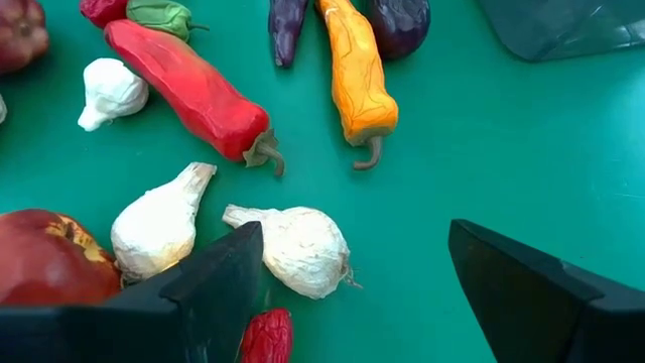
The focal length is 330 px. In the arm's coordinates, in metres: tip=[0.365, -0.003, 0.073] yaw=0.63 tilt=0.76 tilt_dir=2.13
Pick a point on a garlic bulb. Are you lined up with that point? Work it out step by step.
Garlic bulb: pixel (297, 247)
Where the gripper would land if lowered vertically: (338, 262)
Gap right in the picture ≈ -0.019 m
Gap up in the picture ≈ 0.006 m
Picture right, in the arm's axes = (cos(yaw), sin(yaw)) = (cos(0.63), sin(0.63)) = (0.808, 0.589)
Picture up, in the arm's axes = (-sin(yaw), cos(yaw)) = (-0.589, 0.808)
Move = gap right × picture right + gap up × picture up = -0.019 × (0.808, 0.589) + 0.006 × (-0.589, 0.808) = (-0.019, -0.006) m
New position = tip + move = (0.365, -0.003) + (-0.019, -0.006) = (0.346, -0.009) m
Distance to move = √((-0.019)² + (-0.006)²) = 0.01992 m
Lined up (within 0.02 m)? 0.01992 < 0.02, so yes
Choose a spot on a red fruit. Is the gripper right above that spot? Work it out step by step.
Red fruit: pixel (45, 257)
Where the gripper would land if lowered vertically: (338, 262)
Gap right in the picture ≈ -0.110 m
Gap up in the picture ≈ -0.005 m
Picture right, in the arm's axes = (cos(yaw), sin(yaw)) = (cos(0.63), sin(0.63)) = (0.808, 0.589)
Picture up, in the arm's axes = (-sin(yaw), cos(yaw)) = (-0.589, 0.808)
Move = gap right × picture right + gap up × picture up = -0.110 × (0.808, 0.589) + (-0.005) × (-0.589, 0.808) = (-0.086, -0.069) m
New position = tip + move = (0.365, -0.003) + (-0.086, -0.069) = (0.279, -0.072) m
Distance to move = √((-0.086)² + (-0.069)²) = 0.110 m
Lined up (within 0.02 m)? 0.110 ≥ 0.02, so no
